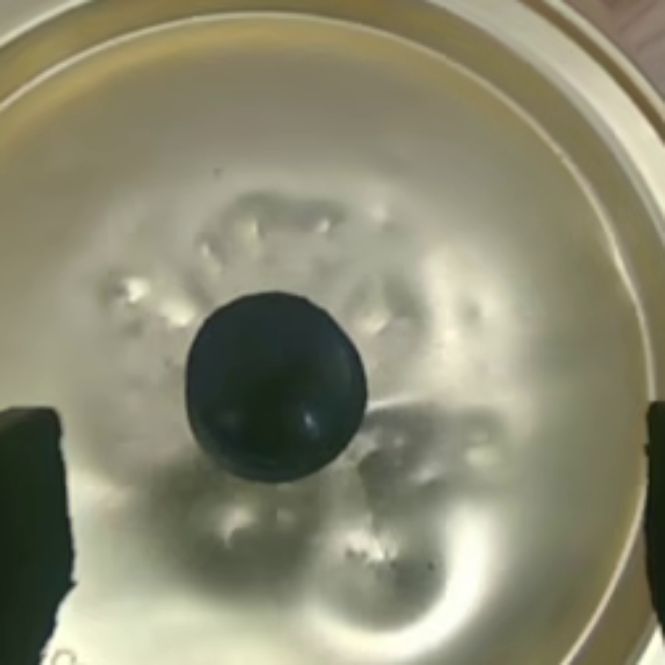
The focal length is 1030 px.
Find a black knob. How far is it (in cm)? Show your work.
Pixel: (278, 389)
Edge pixels: (275, 294), (275, 481)
Size in the image = 481 - 294 = 187 px
True size ≈ 2.7 cm
Distance from the camera = focal length · true size / size in the image = 1030 · 2.7 / 187 = 14.9 cm
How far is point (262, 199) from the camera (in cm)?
17.2
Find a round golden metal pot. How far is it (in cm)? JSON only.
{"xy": [167, 112], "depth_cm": 17.5}
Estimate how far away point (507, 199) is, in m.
0.18
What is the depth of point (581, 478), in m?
0.17
